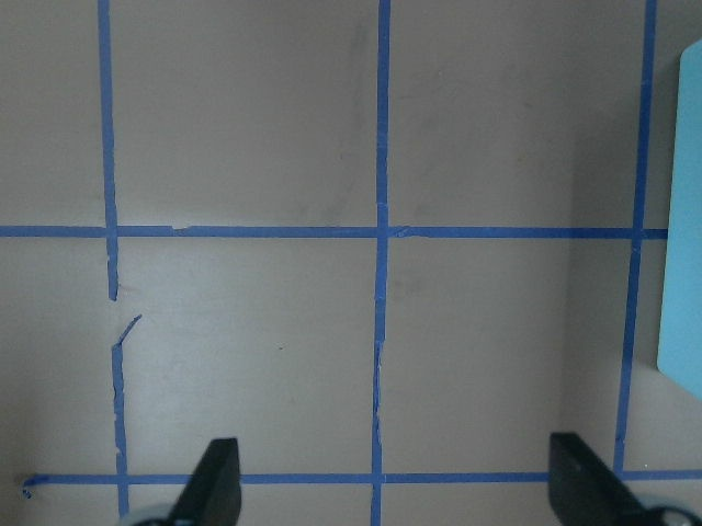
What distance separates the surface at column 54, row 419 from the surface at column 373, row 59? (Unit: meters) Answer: 0.449 m
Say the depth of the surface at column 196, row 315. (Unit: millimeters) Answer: 476 mm
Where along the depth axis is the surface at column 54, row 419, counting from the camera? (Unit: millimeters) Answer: 485 mm
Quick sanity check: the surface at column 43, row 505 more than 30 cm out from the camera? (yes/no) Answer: yes
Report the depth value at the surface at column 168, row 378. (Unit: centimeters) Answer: 48.3 cm
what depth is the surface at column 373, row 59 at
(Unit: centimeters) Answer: 45.0 cm
